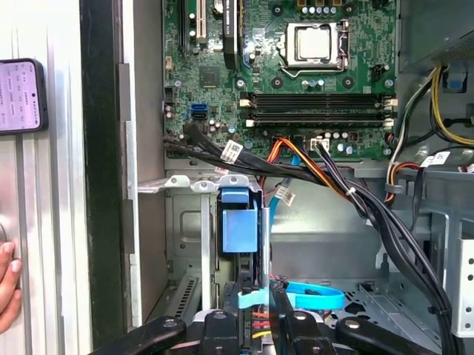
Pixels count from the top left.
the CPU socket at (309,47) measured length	73mm
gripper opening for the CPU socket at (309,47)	49mm
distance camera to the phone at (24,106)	317mm
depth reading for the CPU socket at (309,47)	302mm
